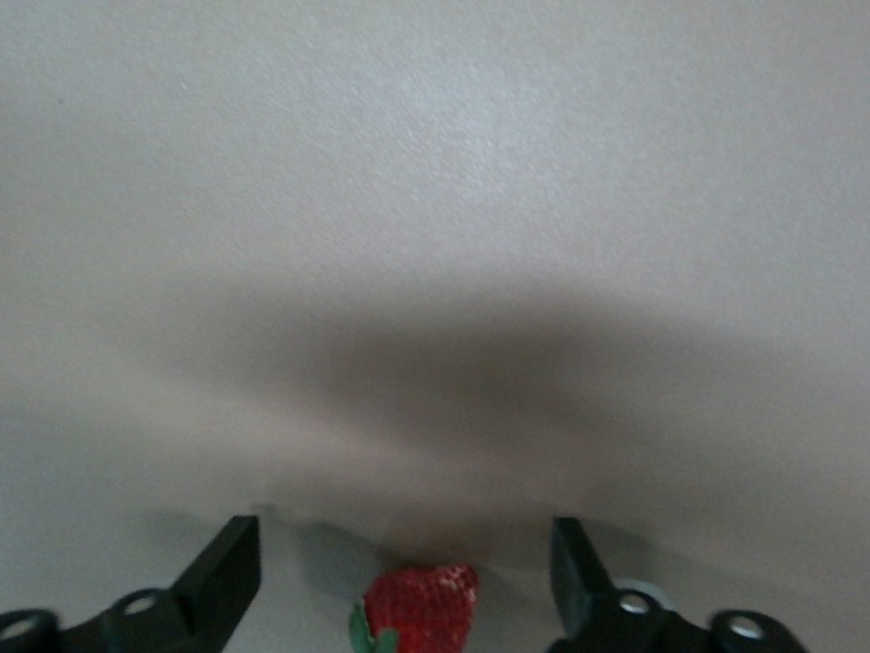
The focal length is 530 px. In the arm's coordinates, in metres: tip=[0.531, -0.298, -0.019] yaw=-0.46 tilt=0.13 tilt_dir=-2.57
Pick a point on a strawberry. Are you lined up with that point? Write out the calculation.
Strawberry: pixel (418, 608)
Going straight down, the gripper lands at: (406, 531)
Offset right in the picture ≈ 0.006 m
Offset up in the picture ≈ -0.004 m
Picture right, in the arm's axes = (cos(yaw), sin(yaw)) = (cos(-0.46), sin(-0.46)) = (0.896, -0.444)
Picture up, in the arm's axes = (-sin(yaw), cos(yaw)) = (0.444, 0.896)
Move = offset right × picture right + offset up × picture up = 0.006 × (0.896, -0.444) + (-0.004) × (0.444, 0.896) = (0.004, -0.006) m
Target = tip + move = (0.531, -0.298) + (0.004, -0.006) = (0.535, -0.304) m
Distance to move = √(0.004² + (-0.006)²) = 0.007 m
Lined up (within 0.02 m)? 0.007 < 0.02, so yes
